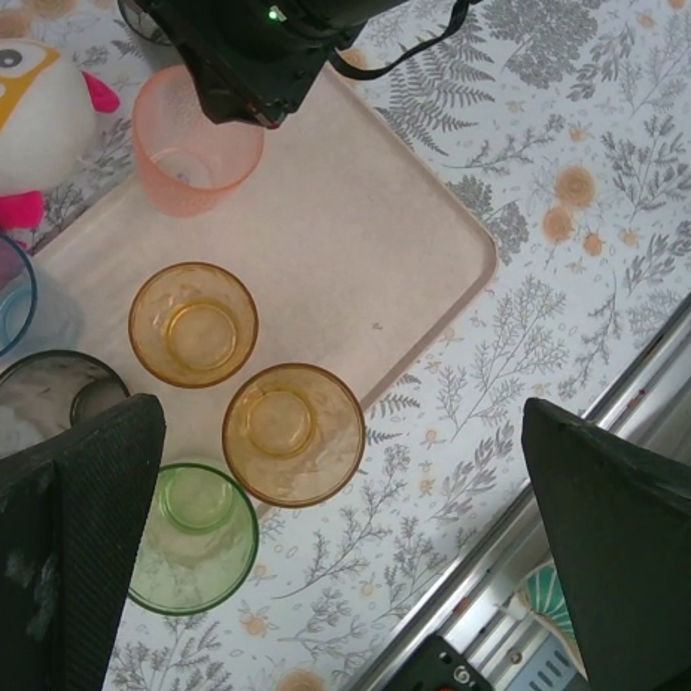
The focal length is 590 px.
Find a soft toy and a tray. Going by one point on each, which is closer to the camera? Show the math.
Soft toy: pixel (2, 110), depth ≈ 38.5 cm
Tray: pixel (356, 252), depth ≈ 49.7 cm
Compare the depths: 38.5 < 49.7
Closer to the camera: soft toy
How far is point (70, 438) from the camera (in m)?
0.110
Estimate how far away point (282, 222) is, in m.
0.489
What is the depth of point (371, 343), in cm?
49.1
